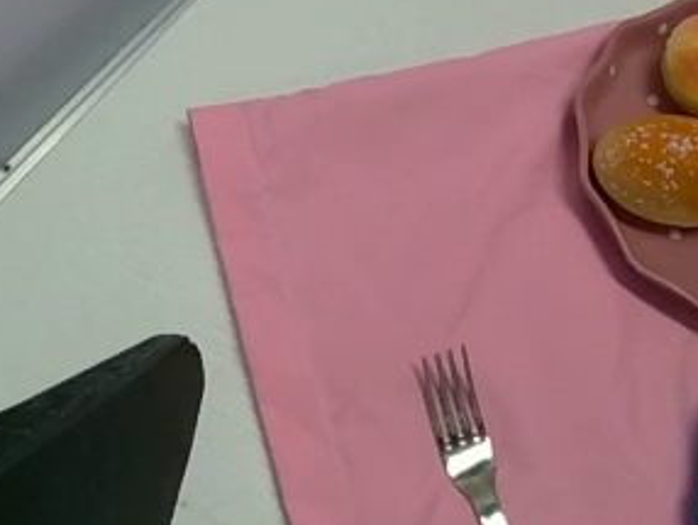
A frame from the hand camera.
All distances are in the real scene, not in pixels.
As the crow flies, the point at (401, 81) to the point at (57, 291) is 199 mm.
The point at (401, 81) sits 508 mm from the camera.
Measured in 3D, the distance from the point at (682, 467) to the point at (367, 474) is 151 mm.
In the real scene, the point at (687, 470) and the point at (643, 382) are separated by 47 mm, point to point.
